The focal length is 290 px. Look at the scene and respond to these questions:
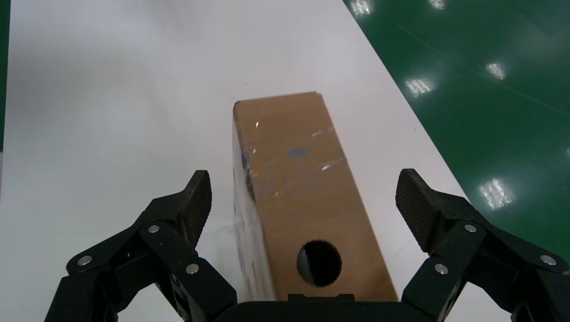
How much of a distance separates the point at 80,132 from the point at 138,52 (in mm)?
147

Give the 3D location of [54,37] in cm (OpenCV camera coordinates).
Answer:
(-33.7, -18.4, 42.0)

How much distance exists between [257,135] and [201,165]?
23.4cm

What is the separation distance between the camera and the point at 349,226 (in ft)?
0.438

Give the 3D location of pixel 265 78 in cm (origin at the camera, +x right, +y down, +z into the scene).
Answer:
(-3.2, -13.0, 44.5)

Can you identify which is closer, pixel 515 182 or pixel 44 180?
pixel 44 180

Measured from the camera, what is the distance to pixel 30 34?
418 millimetres

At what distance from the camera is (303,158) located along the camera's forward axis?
0.478 ft

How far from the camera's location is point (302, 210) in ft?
0.440

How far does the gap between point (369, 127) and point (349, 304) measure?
15.77 inches

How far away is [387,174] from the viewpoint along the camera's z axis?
0.416 metres

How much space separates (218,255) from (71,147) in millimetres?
223

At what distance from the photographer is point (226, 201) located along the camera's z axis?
350mm

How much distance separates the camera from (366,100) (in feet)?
1.522

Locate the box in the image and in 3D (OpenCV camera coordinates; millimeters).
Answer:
(306, 202), at (9, 18, 136)

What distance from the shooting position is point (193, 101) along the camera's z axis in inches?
15.87

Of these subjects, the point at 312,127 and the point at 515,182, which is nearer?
the point at 312,127

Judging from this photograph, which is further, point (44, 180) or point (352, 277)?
point (44, 180)
